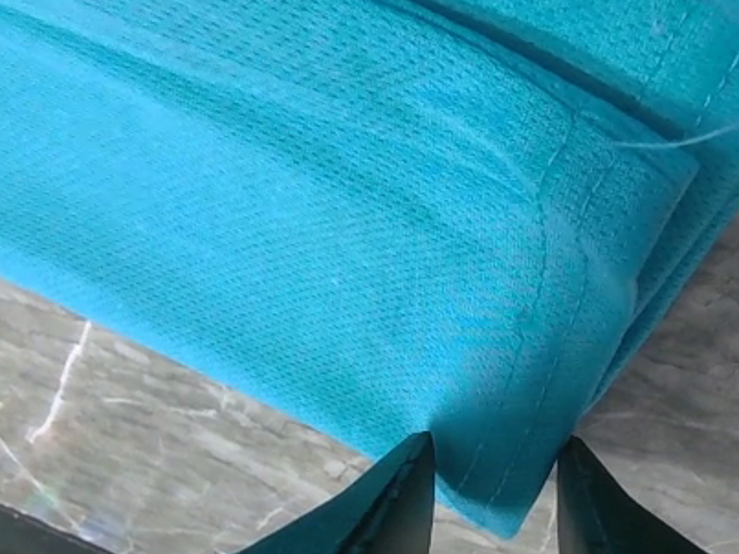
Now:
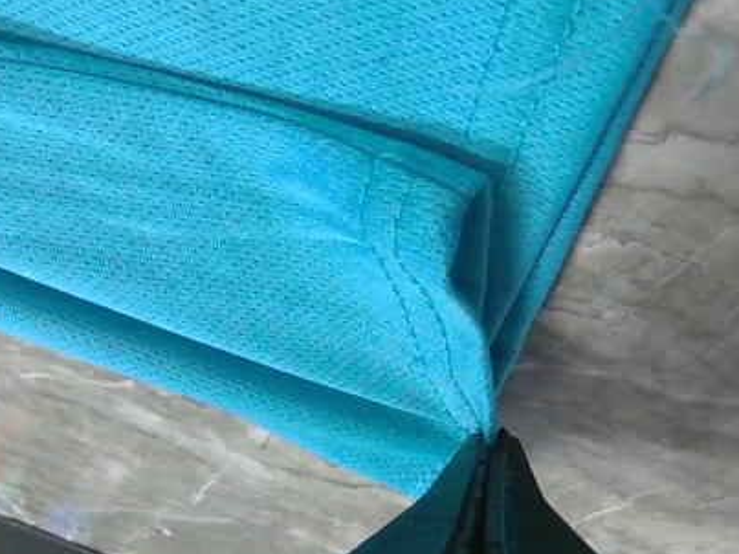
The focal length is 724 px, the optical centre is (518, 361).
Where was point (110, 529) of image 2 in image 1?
[167, 549]
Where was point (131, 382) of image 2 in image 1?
[213, 411]
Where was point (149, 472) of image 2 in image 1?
[217, 497]
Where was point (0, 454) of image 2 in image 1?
[68, 471]
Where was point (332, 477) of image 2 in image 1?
hidden
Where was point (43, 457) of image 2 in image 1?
[111, 478]
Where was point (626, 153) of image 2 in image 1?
out of view
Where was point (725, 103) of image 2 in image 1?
out of view
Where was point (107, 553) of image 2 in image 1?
out of view
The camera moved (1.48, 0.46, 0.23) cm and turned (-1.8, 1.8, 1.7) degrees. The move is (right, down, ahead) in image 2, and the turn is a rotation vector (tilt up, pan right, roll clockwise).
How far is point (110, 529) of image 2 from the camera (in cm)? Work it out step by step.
Same point in image 1: (167, 549)
Lens distortion: small
Corrected for the turn = (167, 549) rotated by (1.8, -1.8, -1.7) degrees = (147, 538)
Parallax in x = 147 - 110 = 37 px
Pixels from centre = 147 - 518 = -371 px
Depth = (focal length * move right - pixels from centre * move ahead) / parallax = (724 * 1.48 - (-371) * 0.23) / 37 = (1071.52 - (-85.33)) / 37 = 1156.85 / 37 = 31.3 cm
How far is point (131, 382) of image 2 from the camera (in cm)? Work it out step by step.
Same point in image 1: (213, 411)
Lens distortion: small
Corrected for the turn = (213, 411) rotated by (1.8, -1.8, -1.7) degrees = (188, 398)
Parallax in x = 188 - 131 = 57 px
Pixels from centre = 188 - 518 = -330 px
Depth = (focal length * move right - pixels from centre * move ahead) / parallax = (724 * 1.48 - (-330) * 0.23) / 57 = (1071.52 - (-75.9)) / 57 = 1147.42 / 57 = 20.1 cm
